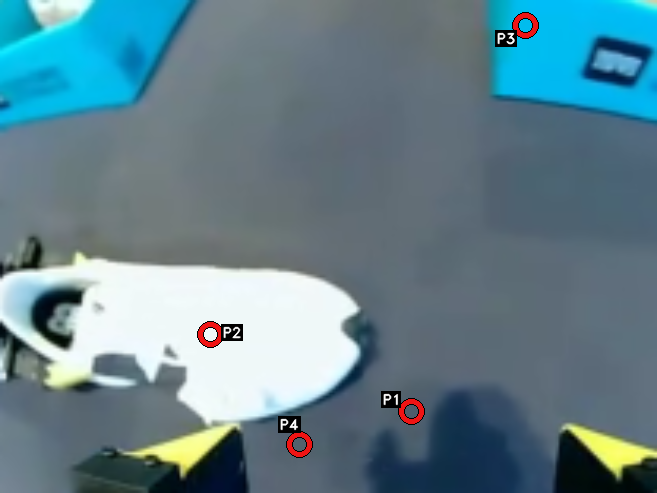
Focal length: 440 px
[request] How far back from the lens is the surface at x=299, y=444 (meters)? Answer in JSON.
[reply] {"result_m": 0.304}
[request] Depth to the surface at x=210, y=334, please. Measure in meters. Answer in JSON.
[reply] {"result_m": 0.276}
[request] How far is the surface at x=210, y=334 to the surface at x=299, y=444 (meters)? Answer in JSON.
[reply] {"result_m": 0.109}
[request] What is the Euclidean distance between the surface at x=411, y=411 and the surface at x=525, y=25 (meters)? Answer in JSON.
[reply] {"result_m": 0.316}
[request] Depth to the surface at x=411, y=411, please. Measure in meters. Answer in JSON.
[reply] {"result_m": 0.297}
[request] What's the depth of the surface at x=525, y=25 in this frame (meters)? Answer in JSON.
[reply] {"result_m": 0.294}
